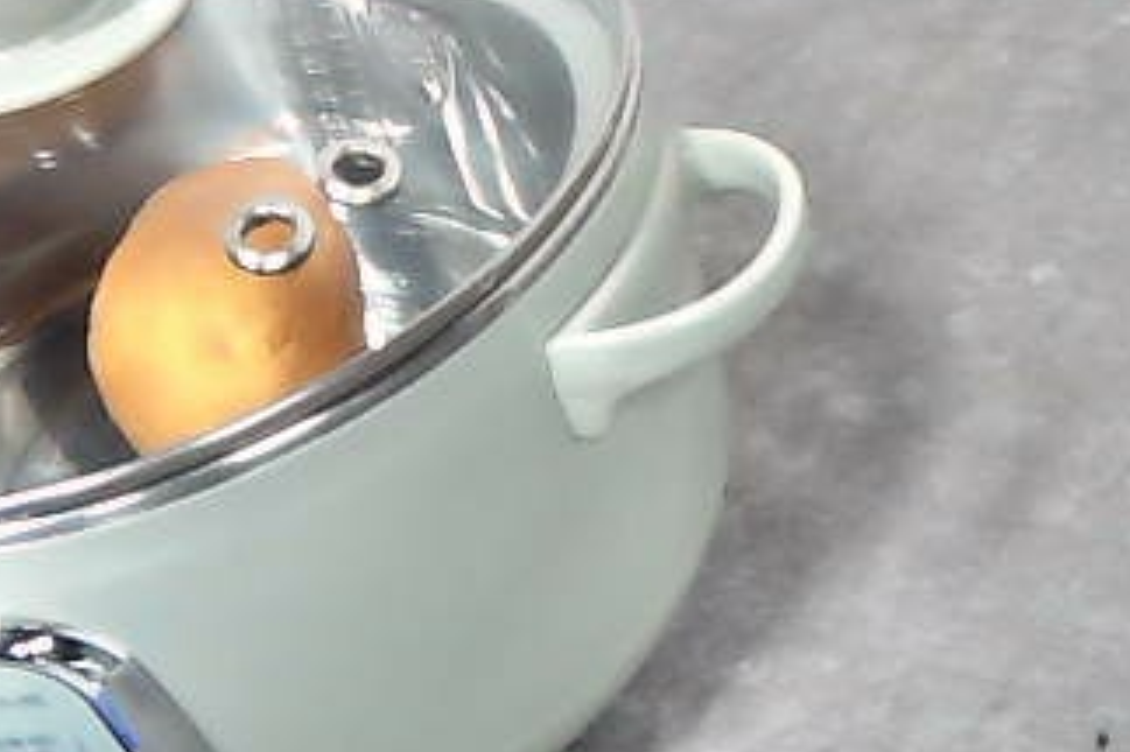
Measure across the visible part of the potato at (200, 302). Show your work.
Real span ≈ 6.6 cm
Edge pixels: (88, 359), (345, 231)
Apparent span = √((345 − 88)² + (359 − 231)²) = 287 px
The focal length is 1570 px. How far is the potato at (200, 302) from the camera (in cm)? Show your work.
Depth = focal length × real span / apparent span = 1570 × 6.6 / 287 = 36.1 cm
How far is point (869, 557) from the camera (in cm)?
40.5
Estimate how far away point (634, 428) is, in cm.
32.5
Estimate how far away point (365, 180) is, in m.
0.420
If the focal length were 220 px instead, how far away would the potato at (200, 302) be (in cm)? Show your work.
Depth = focal length × real span / apparent span = 220 × 6.6 / 287 = 5.1 cm
